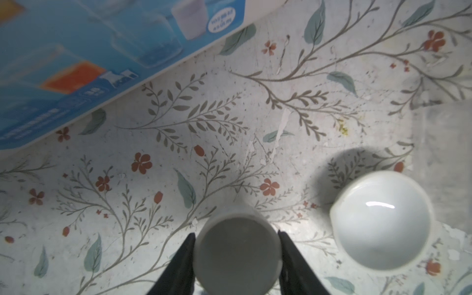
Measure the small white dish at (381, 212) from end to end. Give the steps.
Real size ≈ 6.6 cm
Edges: (342, 189), (424, 252)
Size in pixels = √((424 - 342)² + (252 - 189)²) = 103 px
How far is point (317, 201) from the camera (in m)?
0.13
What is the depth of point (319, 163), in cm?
13.1
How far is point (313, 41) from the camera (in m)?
0.13
